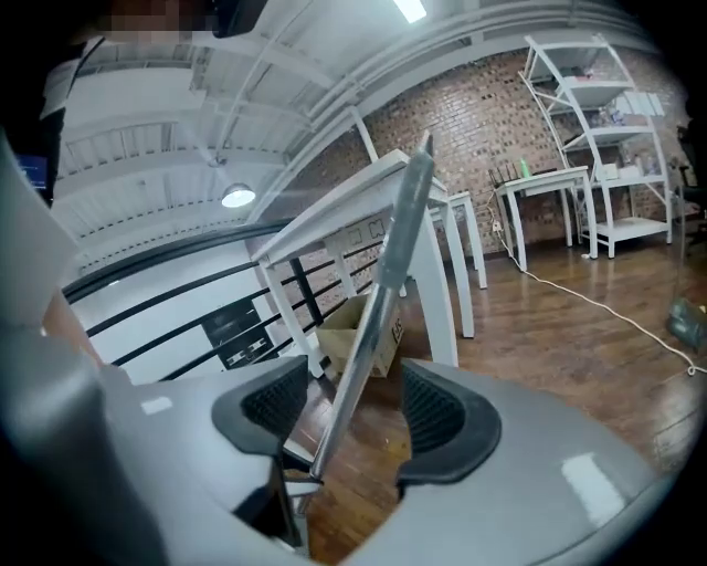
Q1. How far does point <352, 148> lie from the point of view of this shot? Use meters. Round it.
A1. 2.06 meters

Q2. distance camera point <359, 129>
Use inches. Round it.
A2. 69 inches

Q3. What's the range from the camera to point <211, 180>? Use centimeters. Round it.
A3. 252 centimeters

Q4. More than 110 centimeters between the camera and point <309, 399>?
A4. no

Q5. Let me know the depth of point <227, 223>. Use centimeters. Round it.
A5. 458 centimeters

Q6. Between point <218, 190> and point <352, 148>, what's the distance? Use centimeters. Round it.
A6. 325 centimeters

